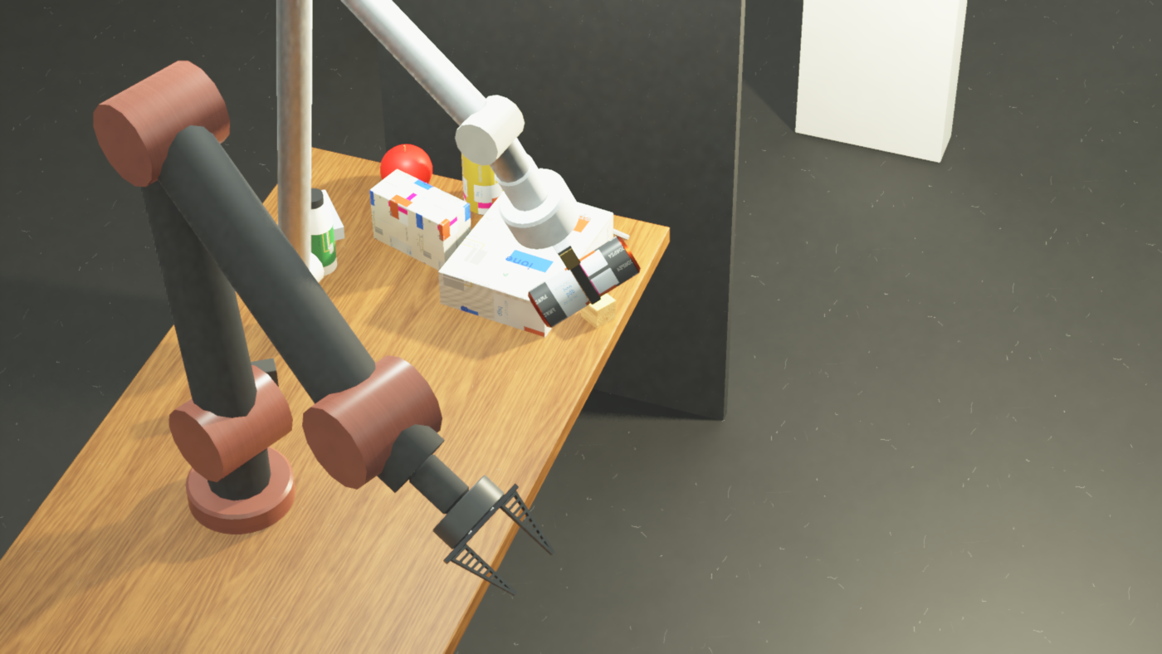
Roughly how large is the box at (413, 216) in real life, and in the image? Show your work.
Physical span ~ 14.4 cm
Edges: (370, 195), (462, 241)
Span in the image = sqrt((462 - 370)**2 + (241 - 195)**2) = 103 px
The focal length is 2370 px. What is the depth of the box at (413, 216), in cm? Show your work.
Depth = focal length * physical span / span in the image = 2370 * 14.4 / 103 = 331.3 cm
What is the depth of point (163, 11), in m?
4.904
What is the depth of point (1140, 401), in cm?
401.5
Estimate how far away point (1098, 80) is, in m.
4.694
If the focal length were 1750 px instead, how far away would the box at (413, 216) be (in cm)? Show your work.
Depth = focal length * physical span / span in the image = 1750 * 14.4 / 103 = 244.7 cm
